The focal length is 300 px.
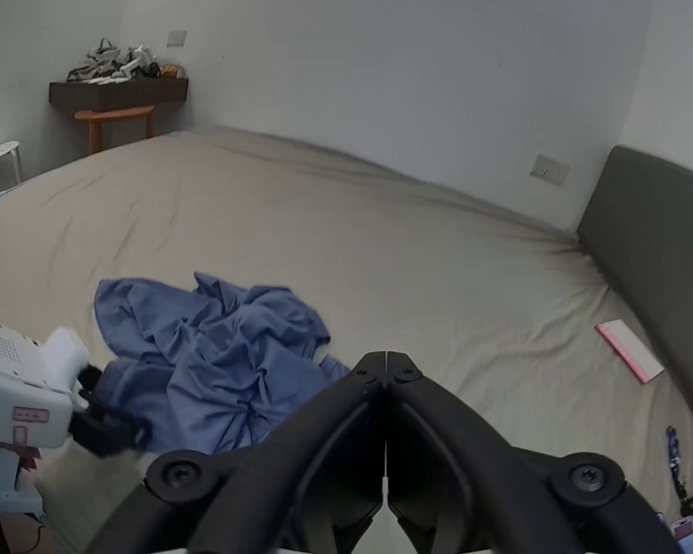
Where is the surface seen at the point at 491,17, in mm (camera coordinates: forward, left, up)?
(777, -572, 1058)

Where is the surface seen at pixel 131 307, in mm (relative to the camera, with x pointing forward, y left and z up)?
(406, 351, -62)

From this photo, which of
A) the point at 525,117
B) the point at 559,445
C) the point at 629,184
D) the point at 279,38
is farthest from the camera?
the point at 279,38

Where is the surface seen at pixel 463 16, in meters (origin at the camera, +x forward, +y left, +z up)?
(0.816, -0.456, 1.068)

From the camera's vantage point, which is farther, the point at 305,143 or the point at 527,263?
the point at 305,143

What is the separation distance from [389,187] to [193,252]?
2.526 feet

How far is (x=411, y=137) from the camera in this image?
117.8cm

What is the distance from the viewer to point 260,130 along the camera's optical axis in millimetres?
1374

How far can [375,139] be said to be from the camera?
4.033ft

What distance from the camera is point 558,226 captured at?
1.158m

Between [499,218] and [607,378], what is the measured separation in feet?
2.628

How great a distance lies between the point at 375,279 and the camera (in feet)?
1.984

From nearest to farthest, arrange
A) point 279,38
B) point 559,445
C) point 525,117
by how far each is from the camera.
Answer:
point 559,445
point 525,117
point 279,38

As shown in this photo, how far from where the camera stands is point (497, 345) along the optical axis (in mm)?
499

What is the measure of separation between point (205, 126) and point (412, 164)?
4.010 ft

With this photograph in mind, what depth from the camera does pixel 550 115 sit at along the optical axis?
0.916 meters

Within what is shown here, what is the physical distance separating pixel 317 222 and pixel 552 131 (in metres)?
1.093

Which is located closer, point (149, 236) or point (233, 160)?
point (149, 236)

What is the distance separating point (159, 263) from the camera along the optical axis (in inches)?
19.84

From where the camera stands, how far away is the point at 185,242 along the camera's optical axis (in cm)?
57.3

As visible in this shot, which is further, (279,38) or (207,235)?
(279,38)

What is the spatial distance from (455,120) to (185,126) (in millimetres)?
1560

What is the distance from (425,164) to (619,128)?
0.972 m
